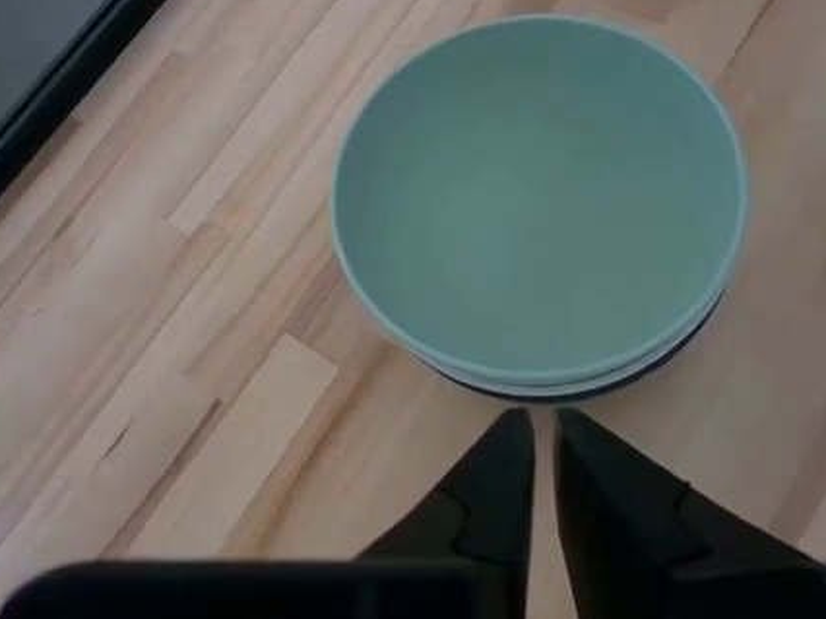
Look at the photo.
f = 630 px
Measured from the fingertips, the pale mint green bowl near x=536, y=195 is 0.187 m away.
